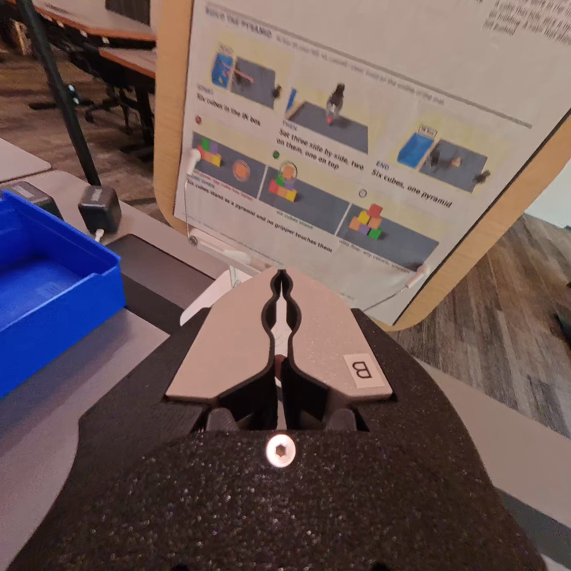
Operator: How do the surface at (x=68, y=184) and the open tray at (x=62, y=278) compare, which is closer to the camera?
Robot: open tray at (x=62, y=278)
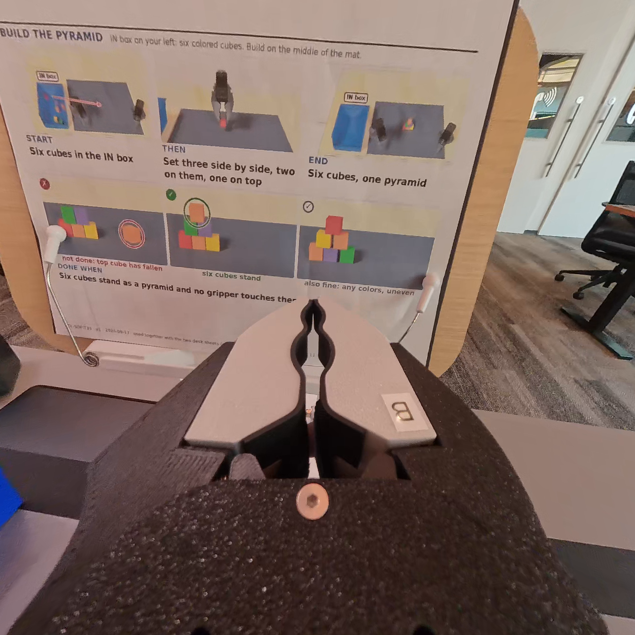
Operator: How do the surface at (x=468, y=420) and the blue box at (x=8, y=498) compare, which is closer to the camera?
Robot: surface at (x=468, y=420)
